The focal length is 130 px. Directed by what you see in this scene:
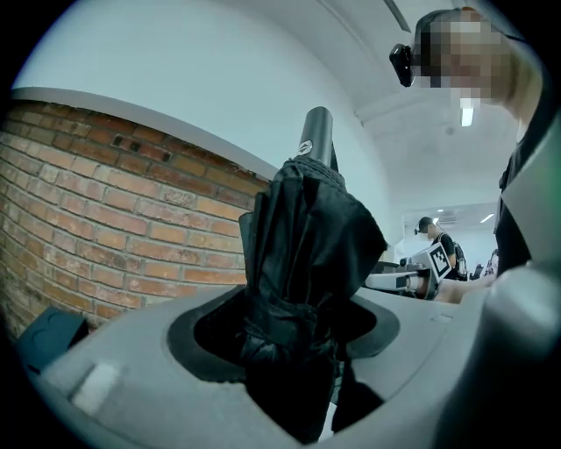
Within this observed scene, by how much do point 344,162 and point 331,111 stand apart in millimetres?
430

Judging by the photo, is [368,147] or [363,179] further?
[368,147]

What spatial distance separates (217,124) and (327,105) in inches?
35.51

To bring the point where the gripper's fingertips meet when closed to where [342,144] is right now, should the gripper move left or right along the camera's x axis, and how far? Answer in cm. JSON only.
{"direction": "right", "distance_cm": 42.4}

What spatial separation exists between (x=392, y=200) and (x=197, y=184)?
3085 millimetres

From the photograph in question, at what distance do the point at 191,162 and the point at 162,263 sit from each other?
0.343m

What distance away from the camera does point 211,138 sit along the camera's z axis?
31.5 centimetres

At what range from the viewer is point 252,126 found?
37.6 centimetres

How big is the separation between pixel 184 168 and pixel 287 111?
0.488m

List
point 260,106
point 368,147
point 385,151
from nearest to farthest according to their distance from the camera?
point 260,106
point 368,147
point 385,151

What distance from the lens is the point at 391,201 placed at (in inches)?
82.96

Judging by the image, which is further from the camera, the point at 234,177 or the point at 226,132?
the point at 234,177

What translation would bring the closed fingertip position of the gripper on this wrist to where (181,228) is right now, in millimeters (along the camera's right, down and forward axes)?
(-327, -36, 250)

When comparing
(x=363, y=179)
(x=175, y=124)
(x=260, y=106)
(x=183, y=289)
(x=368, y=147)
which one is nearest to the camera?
(x=175, y=124)

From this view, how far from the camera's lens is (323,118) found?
116mm

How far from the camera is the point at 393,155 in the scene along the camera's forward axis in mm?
1915

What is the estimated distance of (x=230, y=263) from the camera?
1.487ft

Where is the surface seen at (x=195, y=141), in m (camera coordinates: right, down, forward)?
(-0.267, -0.254, 0.331)

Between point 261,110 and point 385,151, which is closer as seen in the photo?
point 261,110

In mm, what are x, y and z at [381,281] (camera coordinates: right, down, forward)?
(174, 103, 187)

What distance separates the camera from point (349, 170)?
0.840 meters

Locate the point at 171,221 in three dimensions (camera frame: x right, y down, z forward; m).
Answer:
(-0.344, -0.004, 0.342)

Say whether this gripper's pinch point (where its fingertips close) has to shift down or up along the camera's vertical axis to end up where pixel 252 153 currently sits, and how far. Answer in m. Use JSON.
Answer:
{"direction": "up", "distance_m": 0.270}

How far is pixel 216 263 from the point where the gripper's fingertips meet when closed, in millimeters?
401

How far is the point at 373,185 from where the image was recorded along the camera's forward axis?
127.2cm

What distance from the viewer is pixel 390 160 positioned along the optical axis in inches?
81.92

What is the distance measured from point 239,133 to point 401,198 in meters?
3.041
